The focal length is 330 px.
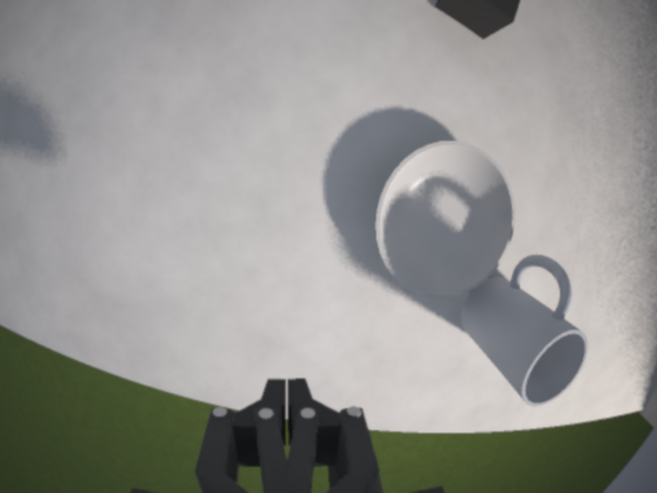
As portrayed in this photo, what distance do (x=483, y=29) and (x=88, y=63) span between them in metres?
0.338

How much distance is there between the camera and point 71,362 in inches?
48.39

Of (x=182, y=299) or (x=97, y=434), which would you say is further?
(x=97, y=434)

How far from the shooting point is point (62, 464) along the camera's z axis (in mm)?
1450

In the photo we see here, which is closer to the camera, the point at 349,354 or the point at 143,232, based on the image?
the point at 143,232

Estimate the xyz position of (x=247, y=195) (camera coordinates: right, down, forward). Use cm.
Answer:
(-6.2, -4.0, 24.6)

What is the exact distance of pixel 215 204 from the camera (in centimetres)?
24.5

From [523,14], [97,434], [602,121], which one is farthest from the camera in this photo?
[97,434]

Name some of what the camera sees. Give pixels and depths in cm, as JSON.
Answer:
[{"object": "mug", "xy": [527, 333], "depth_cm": 20.2}, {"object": "bowl", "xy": [445, 219], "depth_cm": 26.2}]

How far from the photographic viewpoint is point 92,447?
1.396 metres

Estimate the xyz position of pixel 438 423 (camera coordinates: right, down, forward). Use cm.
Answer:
(13.2, 20.1, 32.9)

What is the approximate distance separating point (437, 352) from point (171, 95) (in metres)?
0.329

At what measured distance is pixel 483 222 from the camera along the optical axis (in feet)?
0.850

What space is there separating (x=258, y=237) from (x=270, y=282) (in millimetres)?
39

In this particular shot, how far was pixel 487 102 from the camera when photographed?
0.798 feet

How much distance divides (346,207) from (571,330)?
0.633ft

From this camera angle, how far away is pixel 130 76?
8.25 inches

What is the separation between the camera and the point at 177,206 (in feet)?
0.795
